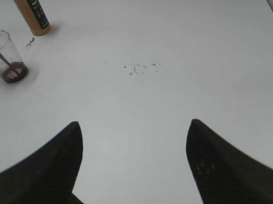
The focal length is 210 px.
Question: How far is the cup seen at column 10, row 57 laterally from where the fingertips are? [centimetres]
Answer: left: 23.6 cm

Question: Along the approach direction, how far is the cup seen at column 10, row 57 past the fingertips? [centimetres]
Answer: ~31.1 cm

